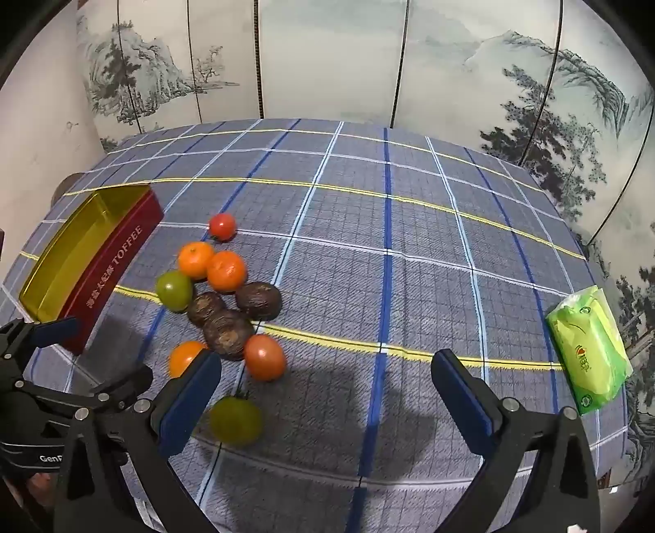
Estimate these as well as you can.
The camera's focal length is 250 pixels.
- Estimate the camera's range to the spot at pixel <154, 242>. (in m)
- 0.264 m
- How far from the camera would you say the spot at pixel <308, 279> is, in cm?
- 23.7 cm
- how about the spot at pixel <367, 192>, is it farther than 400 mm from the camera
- nope
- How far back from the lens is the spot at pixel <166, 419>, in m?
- 0.057 m
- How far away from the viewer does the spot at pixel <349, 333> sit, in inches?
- 8.1 in
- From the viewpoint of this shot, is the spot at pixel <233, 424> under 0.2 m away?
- yep
